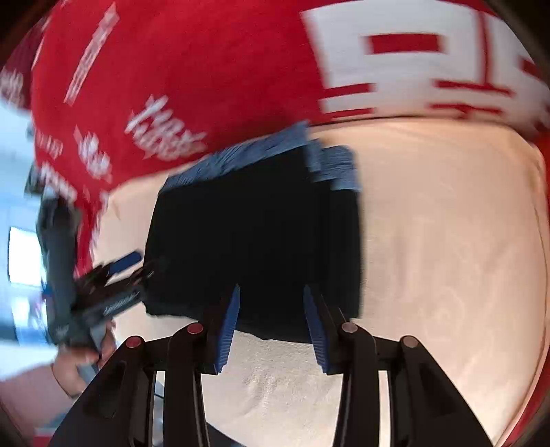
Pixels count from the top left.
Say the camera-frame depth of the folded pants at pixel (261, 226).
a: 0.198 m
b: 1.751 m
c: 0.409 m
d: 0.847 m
a
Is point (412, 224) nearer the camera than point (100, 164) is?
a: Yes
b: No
a
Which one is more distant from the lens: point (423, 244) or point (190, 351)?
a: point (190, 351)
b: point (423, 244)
b
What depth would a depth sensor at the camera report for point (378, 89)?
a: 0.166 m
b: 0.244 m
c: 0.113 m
a
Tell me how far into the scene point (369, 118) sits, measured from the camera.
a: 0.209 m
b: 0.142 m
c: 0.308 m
a
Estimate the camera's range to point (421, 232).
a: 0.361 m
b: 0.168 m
b
